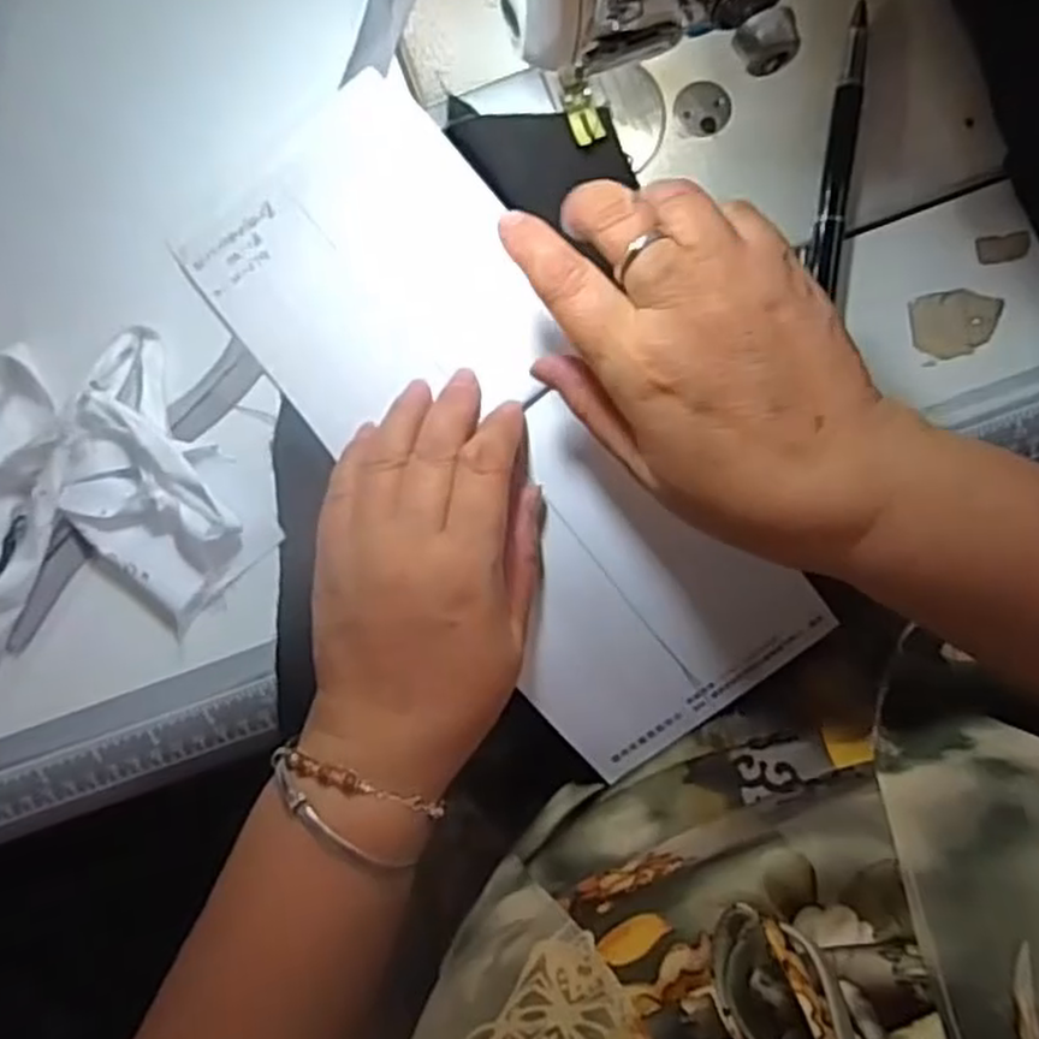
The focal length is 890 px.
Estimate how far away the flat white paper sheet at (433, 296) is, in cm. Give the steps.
Opposite edges: (276, 156), (724, 708)
Physical size ~ 30.0 cm
Size in pixels = sqrt((724 - 276)**2 + (708 - 156)**2) = 711 px
Depth = focal length * physical size / size in pixels = 890 * 30.0 / 711 = 37.6 cm
